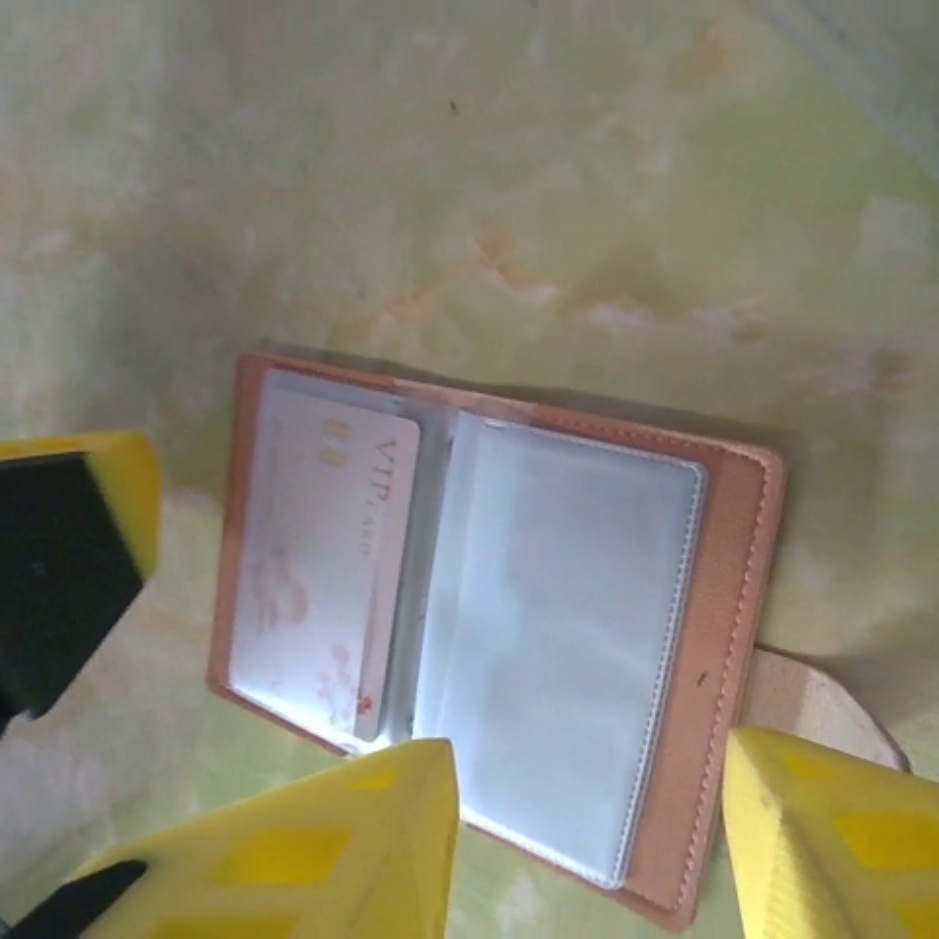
Along the tool's pointing axis, how far past the tip is the white credit card @ (327, 568)?
=> I'd say 114 mm.
Estimate how much forward motion is left before the fingertips draw even with the card holder @ (726, 646).
=> Close to 61 mm.
By how much, and which way, is the white credit card @ (327, 568) off to the side of the gripper?
=> 71 mm left or so.
How should I move, left or right, to get my gripper in line with the card holder @ (726, 646)?
=> The answer is right.
